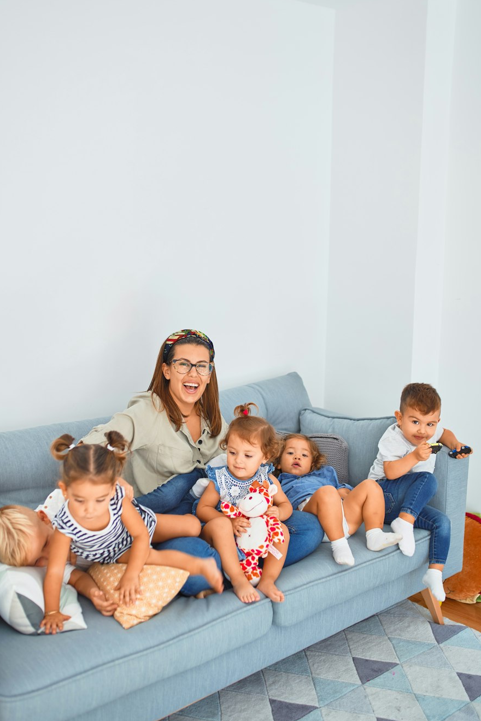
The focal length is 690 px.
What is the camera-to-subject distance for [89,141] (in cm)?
272

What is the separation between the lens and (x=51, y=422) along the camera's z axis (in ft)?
9.11

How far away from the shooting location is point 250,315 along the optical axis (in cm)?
338

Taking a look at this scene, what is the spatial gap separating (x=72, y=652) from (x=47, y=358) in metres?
1.26

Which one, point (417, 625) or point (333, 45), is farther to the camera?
point (333, 45)

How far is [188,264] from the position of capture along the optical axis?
3099mm

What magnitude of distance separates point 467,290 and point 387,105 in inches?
38.1

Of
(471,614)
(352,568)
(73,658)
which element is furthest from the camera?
(471,614)

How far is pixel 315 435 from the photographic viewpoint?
299 centimetres

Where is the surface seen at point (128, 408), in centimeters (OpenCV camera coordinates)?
(-41, 17, 252)

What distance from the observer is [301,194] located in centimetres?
353

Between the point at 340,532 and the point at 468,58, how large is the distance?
221 cm

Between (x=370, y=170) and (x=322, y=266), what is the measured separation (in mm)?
553

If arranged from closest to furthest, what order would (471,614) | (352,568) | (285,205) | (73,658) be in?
(73,658)
(352,568)
(471,614)
(285,205)

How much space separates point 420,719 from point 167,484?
1104 millimetres

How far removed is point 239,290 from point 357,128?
1038 millimetres

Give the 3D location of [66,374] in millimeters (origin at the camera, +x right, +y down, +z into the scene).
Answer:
(-701, 55, 2793)

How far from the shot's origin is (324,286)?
371 centimetres

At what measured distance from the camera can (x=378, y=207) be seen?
340 cm

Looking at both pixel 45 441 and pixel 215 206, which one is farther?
pixel 215 206

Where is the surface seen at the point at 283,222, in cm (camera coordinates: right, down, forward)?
(22, -70, 346)

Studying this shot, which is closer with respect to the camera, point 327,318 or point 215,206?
point 215,206

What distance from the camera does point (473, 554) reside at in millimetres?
3025
